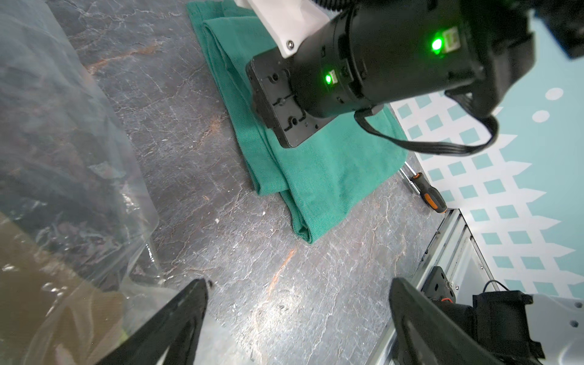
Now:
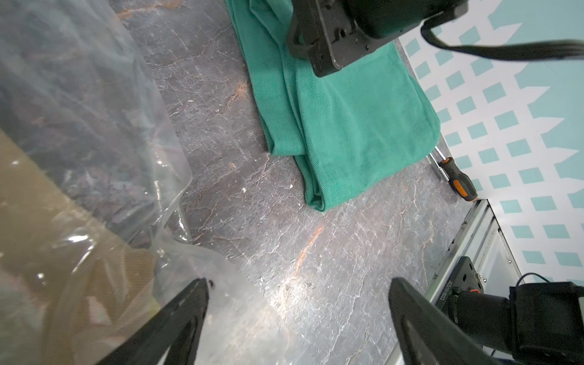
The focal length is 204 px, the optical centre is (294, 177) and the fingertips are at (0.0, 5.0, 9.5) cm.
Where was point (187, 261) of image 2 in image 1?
[154, 300]
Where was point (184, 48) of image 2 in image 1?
[159, 90]
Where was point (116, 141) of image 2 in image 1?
[84, 197]
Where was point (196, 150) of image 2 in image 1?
[170, 187]
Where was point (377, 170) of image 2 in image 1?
[354, 195]
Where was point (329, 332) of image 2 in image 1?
[301, 352]
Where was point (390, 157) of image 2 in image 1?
[366, 179]
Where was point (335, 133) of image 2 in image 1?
[314, 171]
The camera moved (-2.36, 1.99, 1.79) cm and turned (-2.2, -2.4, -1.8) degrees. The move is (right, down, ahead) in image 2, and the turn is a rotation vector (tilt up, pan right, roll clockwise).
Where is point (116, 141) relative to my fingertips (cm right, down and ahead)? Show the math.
In image 1: (84, 197)
Lens distortion: small, but non-square pixels can throw off triangulation
Estimated depth ≈ 15.5 cm
Right of the camera = (x - centre x) · depth / focal length = (116 - 294) · 15.5 / 204 = -13.5 cm
Down from the camera = (y - centre y) · depth / focal length = (141 - 177) · 15.5 / 204 = -2.7 cm
Offset = (right, down, depth) - fingertips = (-13.5, -2.7, 15.5) - (0.0, 5.0, 9.5) = (-13.5, -7.7, 6.0) cm
Would closing now pinch that exact spot? no
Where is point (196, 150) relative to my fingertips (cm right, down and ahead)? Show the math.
In image 1: (170, 187)
Lens distortion: small, but non-square pixels can throw off triangulation
Estimated depth ≈ 18.4 cm
Right of the camera = (x - centre x) · depth / focal length = (196 - 294) · 18.4 / 204 = -8.8 cm
Down from the camera = (y - centre y) · depth / focal length = (150 - 177) · 18.4 / 204 = -2.4 cm
Offset = (right, down, depth) - fingertips = (-8.8, -2.4, 18.4) - (0.0, 5.0, 9.5) = (-8.8, -7.4, 8.9) cm
Would closing now pinch that exact spot? no
